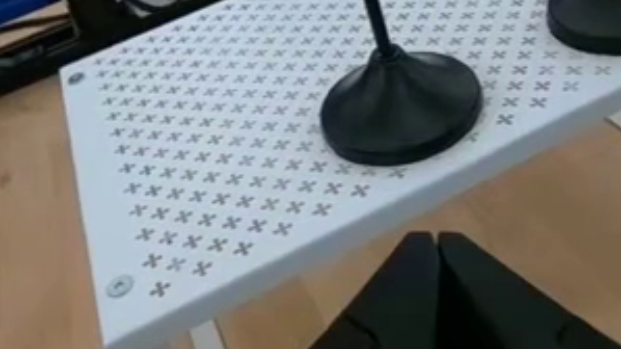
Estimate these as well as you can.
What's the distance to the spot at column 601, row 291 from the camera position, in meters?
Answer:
0.346 meters.
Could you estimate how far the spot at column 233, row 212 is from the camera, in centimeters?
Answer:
26.3 centimeters.
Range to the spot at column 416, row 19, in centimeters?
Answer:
33.3 centimeters.
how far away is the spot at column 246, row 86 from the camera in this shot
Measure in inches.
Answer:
12.9 inches.
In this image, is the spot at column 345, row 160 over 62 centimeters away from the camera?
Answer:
No.
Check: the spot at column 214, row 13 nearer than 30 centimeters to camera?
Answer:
No.
